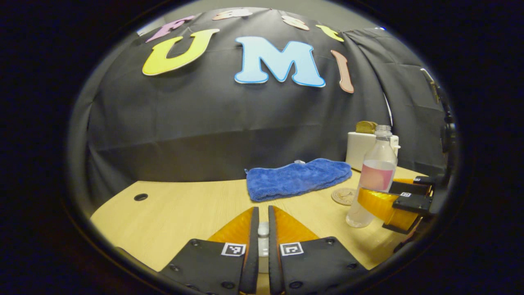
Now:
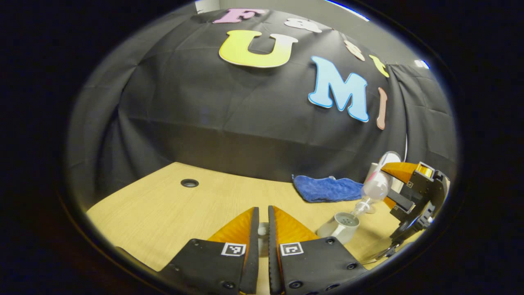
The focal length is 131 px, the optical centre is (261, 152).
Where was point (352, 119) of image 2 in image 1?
[301, 86]
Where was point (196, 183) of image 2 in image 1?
[146, 197]
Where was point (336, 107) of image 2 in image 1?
[274, 79]
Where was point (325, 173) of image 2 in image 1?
[290, 157]
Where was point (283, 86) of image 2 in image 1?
[206, 77]
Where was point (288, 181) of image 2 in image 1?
[242, 177]
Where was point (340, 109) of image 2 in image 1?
[281, 79]
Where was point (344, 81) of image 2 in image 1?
[281, 50]
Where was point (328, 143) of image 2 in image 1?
[276, 123]
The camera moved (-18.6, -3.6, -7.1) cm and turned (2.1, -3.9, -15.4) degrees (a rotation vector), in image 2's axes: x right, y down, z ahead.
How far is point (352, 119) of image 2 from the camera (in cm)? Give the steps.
Match in image 1: (301, 86)
Lens distortion: too large to triangulate
Depth ≈ 51.9 cm
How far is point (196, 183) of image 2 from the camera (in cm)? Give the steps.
Match in image 1: (146, 197)
Lens distortion: too large to triangulate
Depth ≈ 37.7 cm
